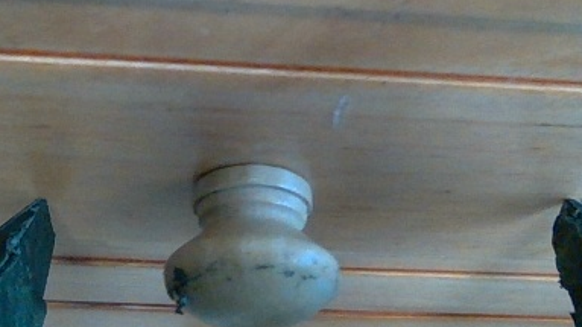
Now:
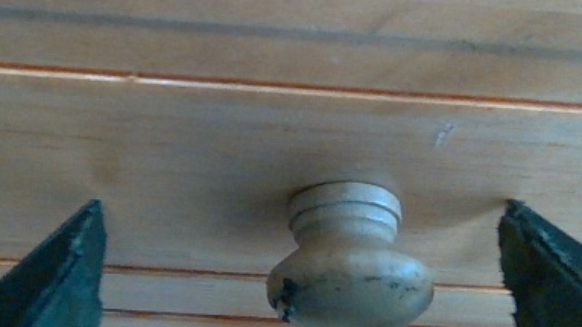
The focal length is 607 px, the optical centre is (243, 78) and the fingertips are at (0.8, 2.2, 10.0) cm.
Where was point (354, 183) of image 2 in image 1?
[256, 165]
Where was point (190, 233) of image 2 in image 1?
[102, 220]
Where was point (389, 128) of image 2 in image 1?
[280, 106]
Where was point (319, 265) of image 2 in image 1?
[210, 253]
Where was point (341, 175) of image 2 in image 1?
[242, 157]
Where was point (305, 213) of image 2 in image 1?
[206, 198]
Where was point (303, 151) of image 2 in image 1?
[195, 132]
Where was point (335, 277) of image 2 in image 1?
[225, 266]
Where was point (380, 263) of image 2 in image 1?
[274, 251]
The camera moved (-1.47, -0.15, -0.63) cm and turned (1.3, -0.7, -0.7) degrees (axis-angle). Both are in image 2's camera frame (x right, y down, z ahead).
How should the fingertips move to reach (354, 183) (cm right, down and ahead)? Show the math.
Match in image 1: (256, 165)
Lens distortion: small
With the camera's turn undone = (256, 165) rotated by (-1.3, 0.7, 0.7) degrees = (262, 179)
Parallax in x = 262 - 354 = -92 px
Pixels from centre = 262 - 243 = 19 px
Depth = (focal length * move right - pixels from centre * move ahead) / parallax = (607 * (-1.47) - 19 * (-0.63)) / (-92) = (-892.29 - (-11.97)) / (-92) = -880.32 / (-92) = 9.6 cm
Right of the camera = (x - centre x) * depth / focal length = (354 - 243) * 9.6 / 607 = 1.8 cm
Down from the camera = (y - centre y) * depth / focal length = (183 - 78) * 9.6 / 607 = 1.7 cm
From the fingertips = (right, down, depth) - fingertips = (1.8, 1.7, 9.6) - (0.8, 2.2, 10.0) = (1.0, -0.5, -0.4) cm
Would closing now pinch that exact spot? yes
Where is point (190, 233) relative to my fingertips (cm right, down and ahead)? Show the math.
Match in image 1: (102, 220)
Lens distortion: small
With the camera's turn undone = (102, 220) rotated by (-1.3, 0.7, 0.7) degrees = (107, 232)
Parallax in x = 107 - 190 = -83 px
Pixels from centre = 107 - 243 = -136 px
Depth = (focal length * move right - pixels from centre * move ahead) / parallax = (607 * (-1.47) - (-136) * (-0.63)) / (-83) = (-892.29 - 85.68) / (-83) = -977.97 / (-83) = 11.8 cm
Right of the camera = (x - centre x) * depth / focal length = (190 - 243) * 11.8 / 607 = -1.0 cm
Down from the camera = (y - centre y) * depth / focal length = (233 - 78) * 11.8 / 607 = 3.0 cm
From the fingertips = (right, down, depth) - fingertips = (-1.0, 3.0, 11.8) - (0.8, 2.2, 10.0) = (-1.8, 0.8, 1.8) cm
Would closing now pinch that exact spot? maybe
